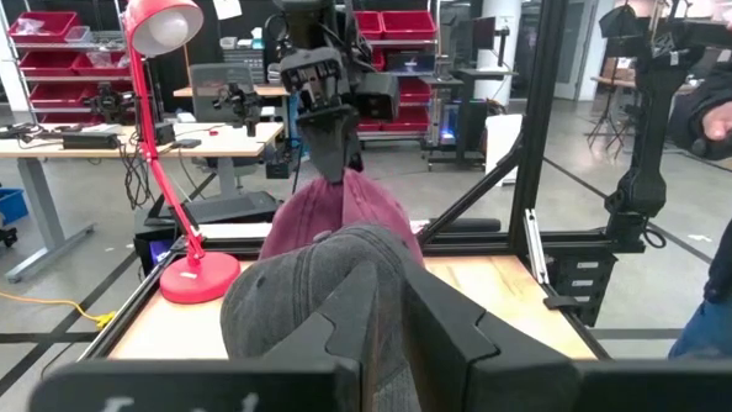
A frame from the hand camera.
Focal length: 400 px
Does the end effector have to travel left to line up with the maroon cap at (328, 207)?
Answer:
yes
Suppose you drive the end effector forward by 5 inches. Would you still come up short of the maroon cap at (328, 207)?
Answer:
yes
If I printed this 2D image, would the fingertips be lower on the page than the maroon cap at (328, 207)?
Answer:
yes
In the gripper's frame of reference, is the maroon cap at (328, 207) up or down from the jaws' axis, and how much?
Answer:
2.6 inches down
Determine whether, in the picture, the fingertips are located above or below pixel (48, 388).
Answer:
above
